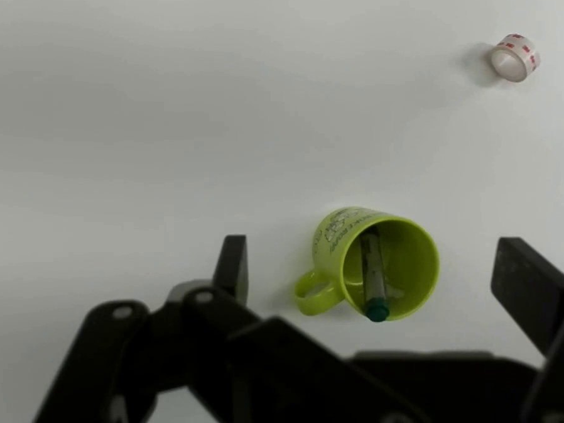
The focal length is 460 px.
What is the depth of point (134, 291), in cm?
42.6
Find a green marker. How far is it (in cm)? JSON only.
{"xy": [375, 307], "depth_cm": 35.4}
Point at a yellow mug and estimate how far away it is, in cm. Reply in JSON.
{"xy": [330, 285], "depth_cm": 37.8}
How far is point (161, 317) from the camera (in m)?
0.115
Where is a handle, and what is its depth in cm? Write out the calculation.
Location: (313, 304)
Endpoints: (296, 304), (333, 281)
Span in the image = sqrt((333 - 296)^2 + (304 - 281)^2) = 44 px
True span ≈ 3.7 cm
Distance = focal length * true span / span in the image = 460 * 3.7 / 44 = 38.7 cm
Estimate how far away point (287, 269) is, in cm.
45.2
